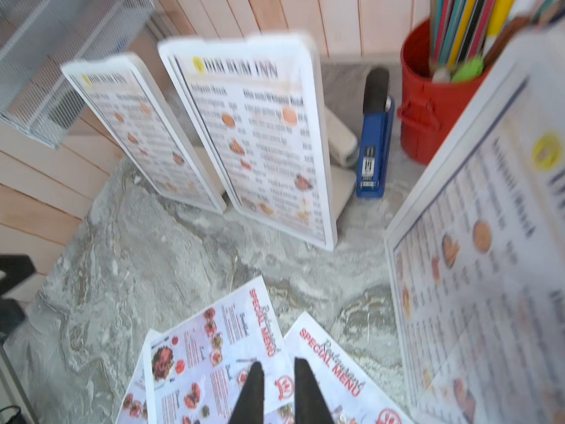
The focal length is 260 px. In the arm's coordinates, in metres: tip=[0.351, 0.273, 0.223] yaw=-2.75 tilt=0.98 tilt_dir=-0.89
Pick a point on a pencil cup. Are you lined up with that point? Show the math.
Pencil cup: pixel (434, 103)
Where the gripper would land if it went straight down: (361, 370)
Gap right in the picture ≈ 0.105 m
Gap up in the picture ≈ 0.209 m
Picture right, in the arm's axes = (cos(yaw), sin(yaw)) = (cos(-2.75), sin(-2.75)) = (-0.924, -0.382)
Picture up, in the arm's axes = (-sin(yaw), cos(yaw)) = (0.382, -0.924)
Move = gap right × picture right + gap up × picture up = 0.105 × (-0.924, -0.382) + 0.209 × (0.382, -0.924) = (-0.017, -0.233) m
Target = tip + move = (0.351, 0.273) + (-0.017, -0.233) = (0.334, 0.040) m
Length of the move = √((-0.017)² + (-0.233)²) = 0.234 m
Lined up (within 0.02 m)? 0.234 ≥ 0.02, so no
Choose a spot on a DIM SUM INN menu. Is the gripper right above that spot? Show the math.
DIM SUM INN menu: pixel (115, 85)
Where the gripper would land if it went straight down: (361, 370)
Gap right in the picture ≈ -0.214 m
Gap up in the picture ≈ 0.270 m
Picture right, in the arm's axes = (cos(yaw), sin(yaw)) = (cos(-2.75), sin(-2.75)) = (-0.924, -0.382)
Picture up, in the arm's axes = (-sin(yaw), cos(yaw)) = (0.382, -0.924)
Move = gap right × picture right + gap up × picture up = -0.214 × (-0.924, -0.382) + 0.270 × (0.382, -0.924) = (0.301, -0.168) m
Target = tip + move = (0.351, 0.273) + (0.301, -0.168) = (0.652, 0.105) m
Length of the move = √(0.301² + (-0.168)²) = 0.345 m
Lined up (within 0.02 m)? 0.345 ≥ 0.02, so no
